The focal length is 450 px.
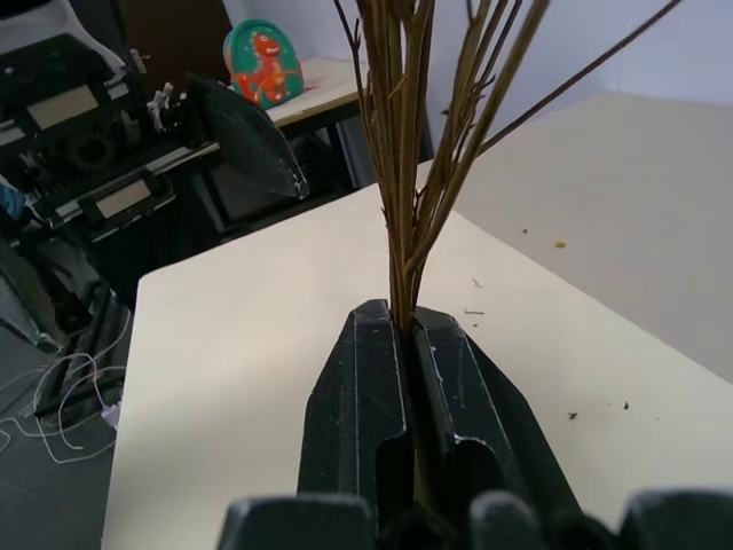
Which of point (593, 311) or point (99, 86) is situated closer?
point (99, 86)

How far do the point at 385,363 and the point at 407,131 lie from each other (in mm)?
39

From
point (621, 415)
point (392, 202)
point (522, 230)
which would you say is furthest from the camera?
point (522, 230)

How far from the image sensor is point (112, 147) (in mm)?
162

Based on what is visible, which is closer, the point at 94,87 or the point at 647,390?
the point at 94,87

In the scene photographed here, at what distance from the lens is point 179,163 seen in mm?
183

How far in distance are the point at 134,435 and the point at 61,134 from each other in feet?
0.908

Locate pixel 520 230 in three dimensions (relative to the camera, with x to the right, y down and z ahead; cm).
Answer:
(16.2, -4.4, 45.9)

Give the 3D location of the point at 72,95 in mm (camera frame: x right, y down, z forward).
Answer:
(-92, -57, 143)

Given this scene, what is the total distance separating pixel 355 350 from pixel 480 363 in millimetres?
20

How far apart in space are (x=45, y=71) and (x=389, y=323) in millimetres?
138

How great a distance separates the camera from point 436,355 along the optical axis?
0.072 meters

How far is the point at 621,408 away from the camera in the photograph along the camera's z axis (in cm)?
26.6

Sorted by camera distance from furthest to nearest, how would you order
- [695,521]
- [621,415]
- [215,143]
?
[621,415] → [215,143] → [695,521]

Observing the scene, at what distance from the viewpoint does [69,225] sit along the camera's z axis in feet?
0.503

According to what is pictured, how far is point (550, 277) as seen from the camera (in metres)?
0.386

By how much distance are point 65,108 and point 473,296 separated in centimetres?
32.0

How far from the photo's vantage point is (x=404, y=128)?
0.254 feet

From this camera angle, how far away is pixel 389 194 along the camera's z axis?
0.082m

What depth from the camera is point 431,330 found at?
78 millimetres

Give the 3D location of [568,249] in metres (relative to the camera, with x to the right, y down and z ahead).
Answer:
(0.191, -0.023, 0.414)

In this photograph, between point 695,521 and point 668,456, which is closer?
point 695,521
